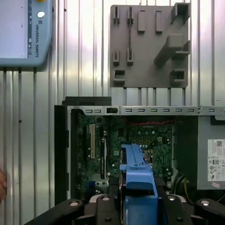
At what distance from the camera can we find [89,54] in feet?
1.651

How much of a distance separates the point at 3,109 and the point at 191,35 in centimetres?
54.6

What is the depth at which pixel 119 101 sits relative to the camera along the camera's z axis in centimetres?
49.7

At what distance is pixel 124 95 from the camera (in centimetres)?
50.0

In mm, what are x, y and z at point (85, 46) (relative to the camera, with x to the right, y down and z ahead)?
(-70, -177, 504)

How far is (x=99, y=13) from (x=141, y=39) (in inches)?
5.25

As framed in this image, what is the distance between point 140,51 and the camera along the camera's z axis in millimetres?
490

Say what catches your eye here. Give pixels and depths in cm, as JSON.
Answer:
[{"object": "disk", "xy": [136, 169], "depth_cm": 15.1}, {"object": "grey metal box", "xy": [218, 155], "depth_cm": 33.2}]

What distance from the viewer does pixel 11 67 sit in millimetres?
513

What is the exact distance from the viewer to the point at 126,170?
0.477 feet

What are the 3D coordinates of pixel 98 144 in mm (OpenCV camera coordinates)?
(-35, 84, 480)

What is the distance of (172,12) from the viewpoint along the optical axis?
469 mm

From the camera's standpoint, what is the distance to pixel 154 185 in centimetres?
13.1

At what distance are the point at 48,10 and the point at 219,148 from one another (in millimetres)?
496

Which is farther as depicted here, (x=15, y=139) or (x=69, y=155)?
(x=15, y=139)

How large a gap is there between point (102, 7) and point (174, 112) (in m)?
0.363

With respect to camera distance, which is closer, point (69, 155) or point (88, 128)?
point (69, 155)

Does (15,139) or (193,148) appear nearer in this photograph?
(193,148)
